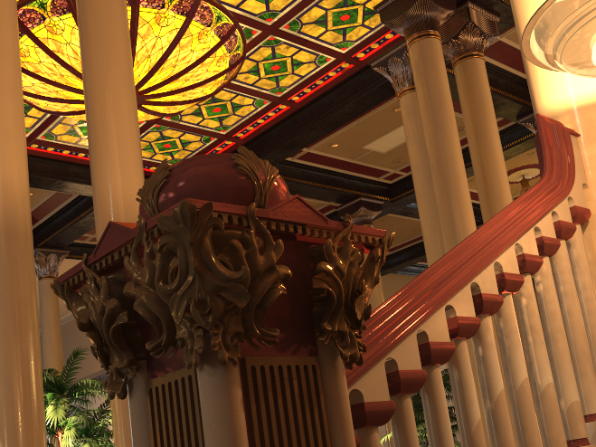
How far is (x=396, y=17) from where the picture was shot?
873 cm

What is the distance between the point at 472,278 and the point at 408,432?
19.4 inches

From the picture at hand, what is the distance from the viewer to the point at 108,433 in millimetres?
5537

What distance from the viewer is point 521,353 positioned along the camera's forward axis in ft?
7.02

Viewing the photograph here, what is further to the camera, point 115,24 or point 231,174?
point 115,24

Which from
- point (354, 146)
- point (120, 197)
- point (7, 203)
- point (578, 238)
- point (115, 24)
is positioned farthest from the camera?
point (354, 146)

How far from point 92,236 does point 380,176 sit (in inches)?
222

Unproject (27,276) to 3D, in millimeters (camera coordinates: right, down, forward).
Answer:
(-1552, 308, 4533)

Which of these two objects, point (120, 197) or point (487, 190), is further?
point (487, 190)

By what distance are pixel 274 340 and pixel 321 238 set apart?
22 centimetres

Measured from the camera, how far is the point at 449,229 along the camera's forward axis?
797 cm

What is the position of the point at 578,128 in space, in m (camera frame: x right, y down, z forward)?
(0.97, -0.32, 2.78)

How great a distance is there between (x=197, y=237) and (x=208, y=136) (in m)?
10.8

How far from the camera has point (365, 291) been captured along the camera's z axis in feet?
4.81

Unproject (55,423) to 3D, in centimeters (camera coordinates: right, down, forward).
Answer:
(-156, 130, 501)

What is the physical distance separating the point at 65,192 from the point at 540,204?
35.7ft

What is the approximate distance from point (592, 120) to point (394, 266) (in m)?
17.3

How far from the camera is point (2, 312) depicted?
4.36m

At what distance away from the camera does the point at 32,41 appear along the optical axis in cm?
858

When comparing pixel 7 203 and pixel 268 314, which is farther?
pixel 7 203

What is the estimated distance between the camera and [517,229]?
90.7 inches

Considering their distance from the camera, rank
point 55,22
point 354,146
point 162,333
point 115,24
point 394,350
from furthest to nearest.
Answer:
1. point 354,146
2. point 55,22
3. point 115,24
4. point 394,350
5. point 162,333

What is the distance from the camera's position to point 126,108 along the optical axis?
543 cm
